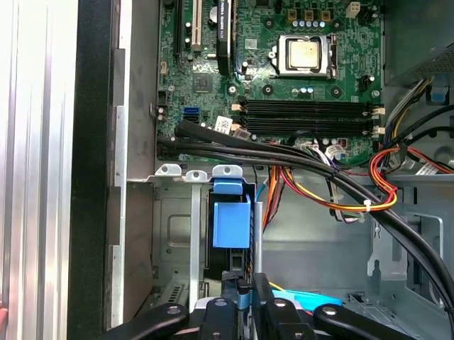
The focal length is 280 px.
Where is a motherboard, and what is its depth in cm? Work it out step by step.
Position in the image: (256, 70)
Edge pixels: (159, 81), (381, 81)
Span in the image = 381 - 159 = 222 px
Real span ≈ 24.8 cm
Depth = focal length · real span / span in the image = 280 · 24.8 / 222 = 31.3 cm
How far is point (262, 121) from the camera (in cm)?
30.2
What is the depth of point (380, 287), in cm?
30.6
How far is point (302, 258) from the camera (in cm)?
32.1
